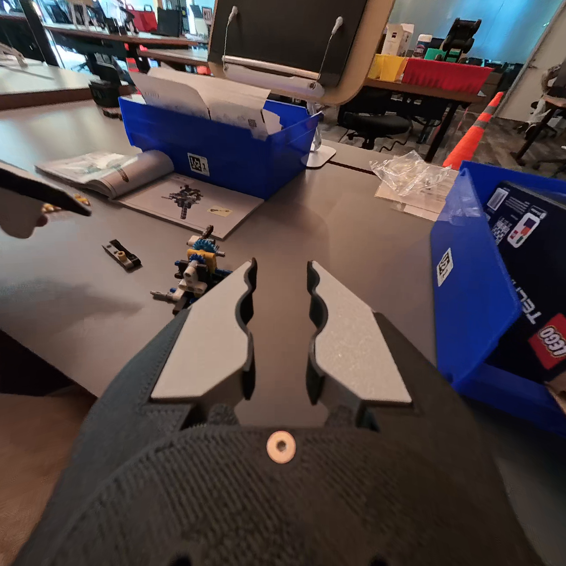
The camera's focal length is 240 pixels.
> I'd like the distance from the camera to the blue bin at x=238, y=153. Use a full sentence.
Along the camera's viewing axis, the blue bin at x=238, y=153 is 36cm out.
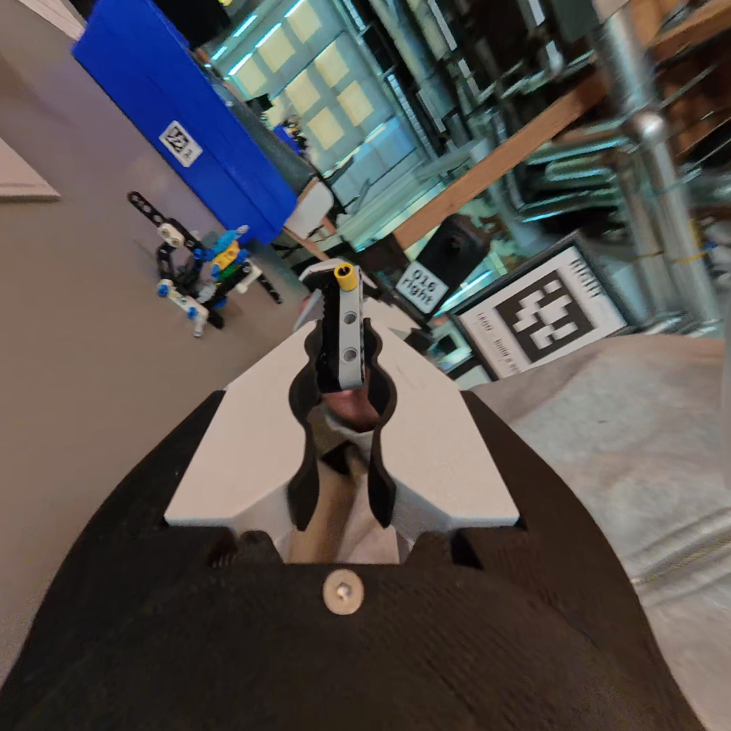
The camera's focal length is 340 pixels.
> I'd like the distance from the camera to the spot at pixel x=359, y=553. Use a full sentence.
Along the camera's viewing axis, the spot at pixel x=359, y=553 is 22cm out.
